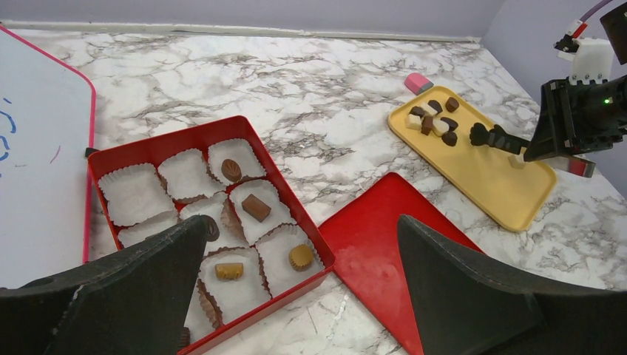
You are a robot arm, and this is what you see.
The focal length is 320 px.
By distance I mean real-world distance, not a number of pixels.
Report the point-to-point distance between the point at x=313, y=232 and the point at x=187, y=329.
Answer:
0.170 meters.
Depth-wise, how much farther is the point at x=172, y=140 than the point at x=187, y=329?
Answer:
0.087 meters.
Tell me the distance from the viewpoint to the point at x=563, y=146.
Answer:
0.426 meters.
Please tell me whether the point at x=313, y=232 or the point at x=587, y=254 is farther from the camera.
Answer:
The point at x=587, y=254.
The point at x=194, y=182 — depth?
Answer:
0.425 meters.
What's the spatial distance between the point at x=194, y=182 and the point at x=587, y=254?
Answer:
0.648 meters.
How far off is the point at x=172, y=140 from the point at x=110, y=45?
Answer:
0.291 meters.
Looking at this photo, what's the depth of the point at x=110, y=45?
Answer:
0.557 meters.
